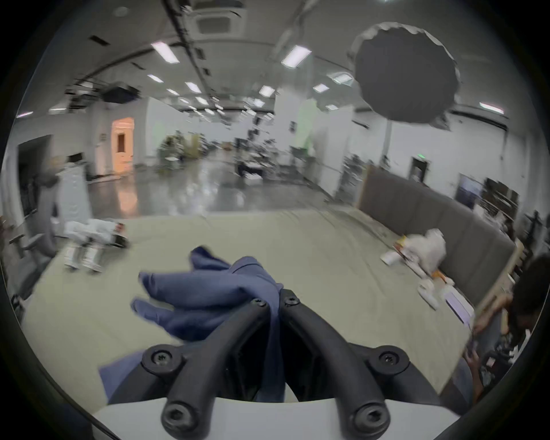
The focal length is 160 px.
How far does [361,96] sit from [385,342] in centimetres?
137.3

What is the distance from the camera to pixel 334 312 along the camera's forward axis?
0.393 metres

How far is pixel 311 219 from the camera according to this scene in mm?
934

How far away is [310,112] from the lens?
3.303 meters

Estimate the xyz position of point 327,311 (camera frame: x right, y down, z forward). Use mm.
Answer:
(146, 257, 397)

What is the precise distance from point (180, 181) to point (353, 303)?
13.492 feet

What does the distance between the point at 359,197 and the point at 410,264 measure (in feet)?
2.247

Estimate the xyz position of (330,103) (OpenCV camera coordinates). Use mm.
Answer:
(2192, -4674, 5145)

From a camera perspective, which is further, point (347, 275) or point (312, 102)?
point (312, 102)

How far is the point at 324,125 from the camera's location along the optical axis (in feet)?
9.798

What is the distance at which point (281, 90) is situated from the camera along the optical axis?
14.793 ft

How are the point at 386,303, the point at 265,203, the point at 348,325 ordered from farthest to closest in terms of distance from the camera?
the point at 265,203 → the point at 386,303 → the point at 348,325

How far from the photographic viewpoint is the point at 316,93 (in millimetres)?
4940

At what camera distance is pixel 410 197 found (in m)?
0.707

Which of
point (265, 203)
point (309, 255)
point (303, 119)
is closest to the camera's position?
point (309, 255)

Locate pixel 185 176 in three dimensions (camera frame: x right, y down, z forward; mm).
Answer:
(-2459, -1195, 3893)

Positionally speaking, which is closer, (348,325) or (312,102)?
(348,325)

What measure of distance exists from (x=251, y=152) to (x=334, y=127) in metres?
2.092

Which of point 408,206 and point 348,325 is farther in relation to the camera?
point 408,206

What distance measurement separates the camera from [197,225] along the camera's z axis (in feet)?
2.527

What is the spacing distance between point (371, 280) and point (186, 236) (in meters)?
0.789

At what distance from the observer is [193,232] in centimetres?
70.4

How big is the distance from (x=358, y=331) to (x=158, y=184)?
433.1 cm
